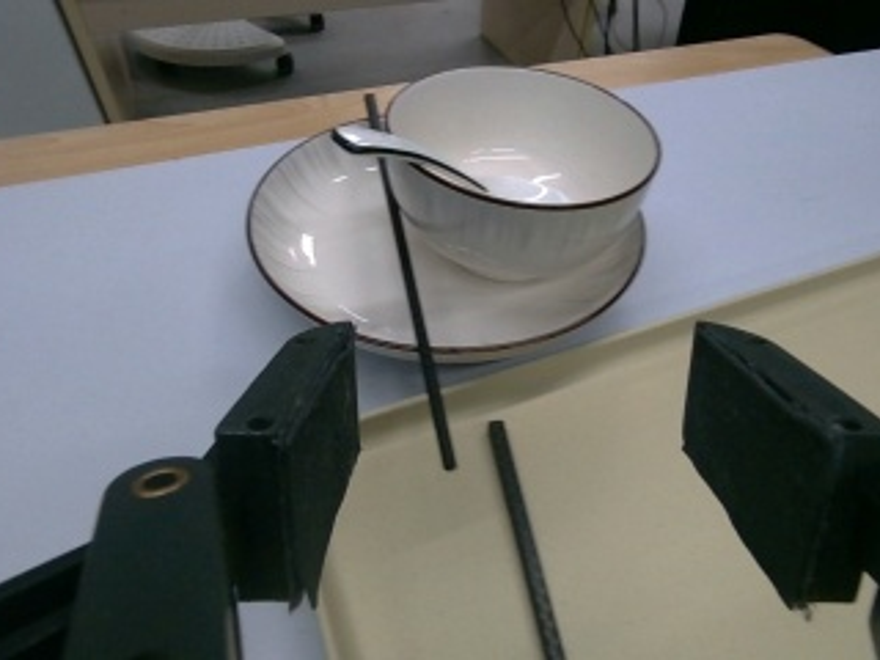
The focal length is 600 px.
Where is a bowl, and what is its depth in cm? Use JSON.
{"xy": [534, 130], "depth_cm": 28.7}
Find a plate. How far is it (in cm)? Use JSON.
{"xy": [320, 218], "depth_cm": 29.8}
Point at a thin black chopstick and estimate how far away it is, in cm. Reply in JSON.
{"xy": [496, 433], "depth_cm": 22.1}
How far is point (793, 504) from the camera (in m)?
0.074
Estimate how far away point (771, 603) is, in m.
0.189
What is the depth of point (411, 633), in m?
0.177
